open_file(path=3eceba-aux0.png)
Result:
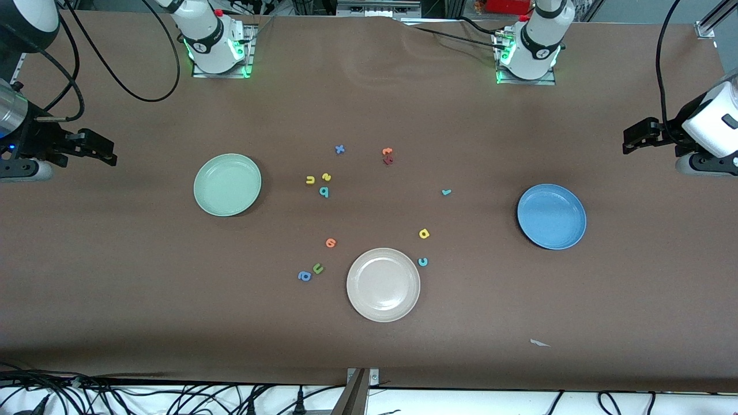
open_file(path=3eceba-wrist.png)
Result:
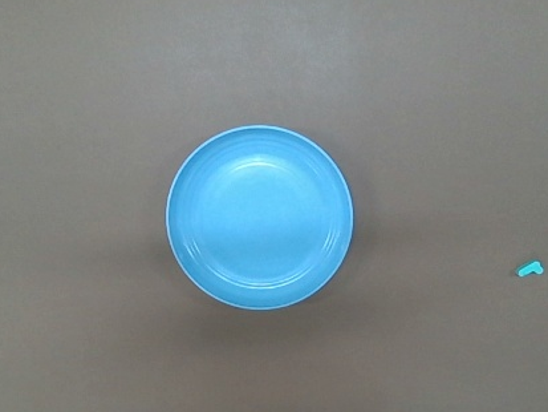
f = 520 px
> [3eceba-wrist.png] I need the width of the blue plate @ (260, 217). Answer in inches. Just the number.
8
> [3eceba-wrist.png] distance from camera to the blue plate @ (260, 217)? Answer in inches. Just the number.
22
